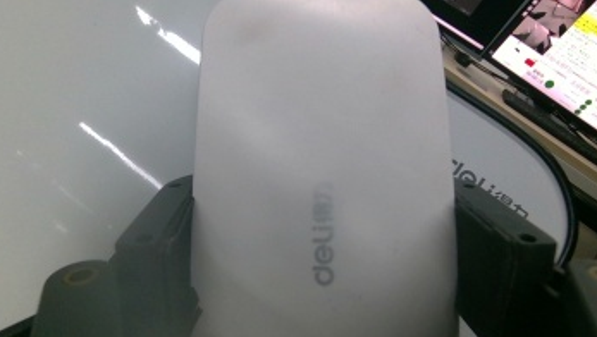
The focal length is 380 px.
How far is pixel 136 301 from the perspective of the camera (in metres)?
0.070

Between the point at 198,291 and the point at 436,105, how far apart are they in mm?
70

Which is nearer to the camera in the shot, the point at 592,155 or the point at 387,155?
the point at 387,155

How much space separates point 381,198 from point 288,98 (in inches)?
1.20

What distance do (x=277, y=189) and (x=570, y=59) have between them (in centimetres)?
166.2

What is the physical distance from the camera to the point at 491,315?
76 mm

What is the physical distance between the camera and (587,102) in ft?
4.567

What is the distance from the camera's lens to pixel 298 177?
8.3cm

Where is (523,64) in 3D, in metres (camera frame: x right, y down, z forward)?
(0.845, -0.391, 1.436)

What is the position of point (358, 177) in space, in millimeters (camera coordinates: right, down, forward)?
(13, 2, 84)

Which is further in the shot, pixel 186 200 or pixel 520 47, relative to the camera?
pixel 520 47

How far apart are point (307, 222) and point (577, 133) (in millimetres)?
1719

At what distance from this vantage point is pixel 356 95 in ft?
0.282

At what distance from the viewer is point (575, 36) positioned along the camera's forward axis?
134.3 cm

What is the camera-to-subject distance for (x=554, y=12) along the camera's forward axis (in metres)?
1.342

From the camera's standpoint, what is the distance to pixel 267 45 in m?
0.088

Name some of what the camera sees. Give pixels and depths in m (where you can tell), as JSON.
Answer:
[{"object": "eraser", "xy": [326, 169], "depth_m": 0.083}, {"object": "lit monitor", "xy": [582, 40], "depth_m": 1.336}, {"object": "whiteboard", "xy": [31, 100]}]

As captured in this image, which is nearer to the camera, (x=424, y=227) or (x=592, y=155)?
(x=424, y=227)
